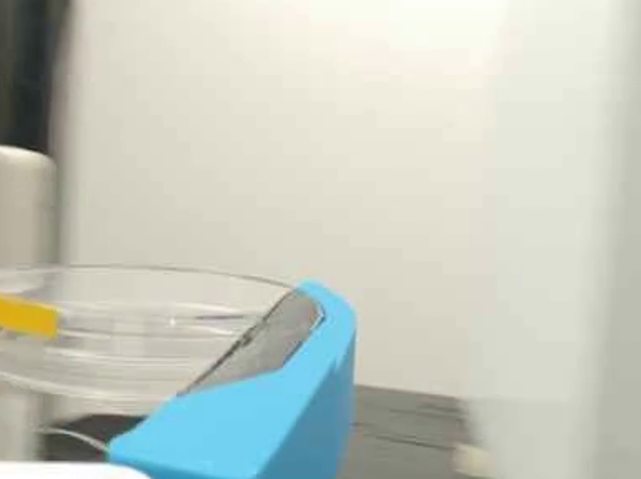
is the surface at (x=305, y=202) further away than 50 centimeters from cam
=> yep
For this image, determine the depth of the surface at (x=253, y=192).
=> 119.6 centimeters from the camera.
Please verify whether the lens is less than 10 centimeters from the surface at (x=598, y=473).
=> nope
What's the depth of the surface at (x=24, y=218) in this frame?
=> Looks like 44.3 centimeters.
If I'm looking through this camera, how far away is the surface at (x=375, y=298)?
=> Around 114.3 centimeters.
